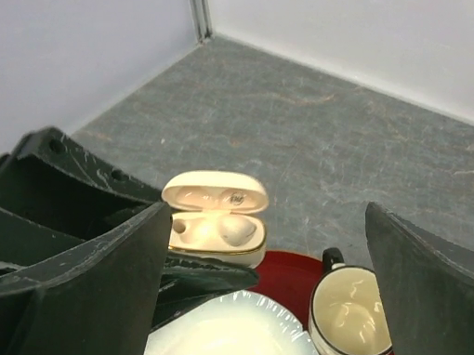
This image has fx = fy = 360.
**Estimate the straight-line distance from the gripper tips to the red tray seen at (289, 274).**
13.1 inches

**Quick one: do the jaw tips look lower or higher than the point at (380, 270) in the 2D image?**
higher

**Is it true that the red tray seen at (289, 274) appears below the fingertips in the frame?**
yes

